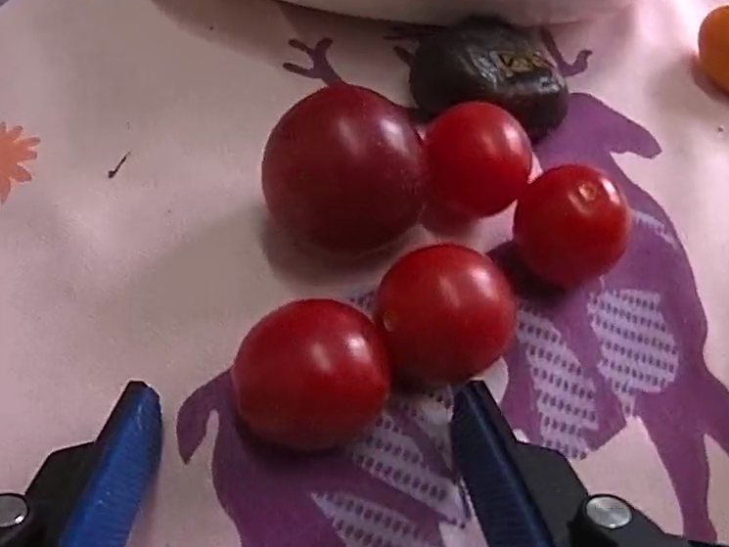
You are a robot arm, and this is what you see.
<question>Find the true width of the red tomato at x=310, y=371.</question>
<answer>3.0 centimeters</answer>
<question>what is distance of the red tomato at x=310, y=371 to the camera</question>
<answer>10.6 centimeters</answer>
